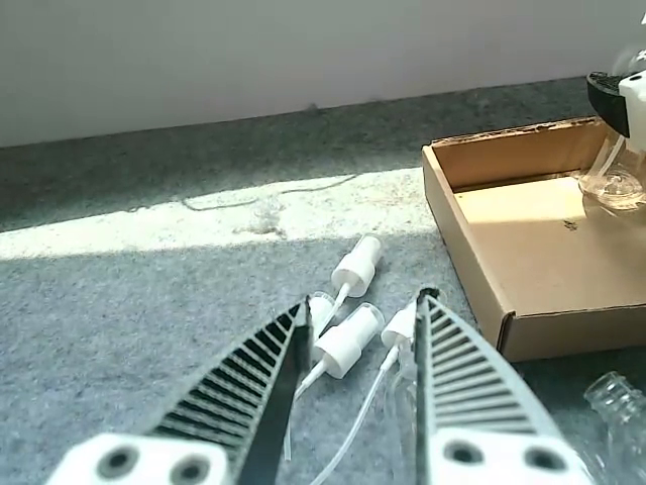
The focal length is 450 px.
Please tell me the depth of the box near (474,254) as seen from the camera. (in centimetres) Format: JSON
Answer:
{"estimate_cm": 23.6}
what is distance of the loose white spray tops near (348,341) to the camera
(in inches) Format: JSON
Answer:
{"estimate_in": 9.4}
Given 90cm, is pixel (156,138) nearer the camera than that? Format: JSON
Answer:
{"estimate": true}
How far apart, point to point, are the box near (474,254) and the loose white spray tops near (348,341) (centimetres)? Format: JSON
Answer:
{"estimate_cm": 7.9}
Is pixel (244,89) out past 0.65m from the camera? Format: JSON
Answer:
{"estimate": false}
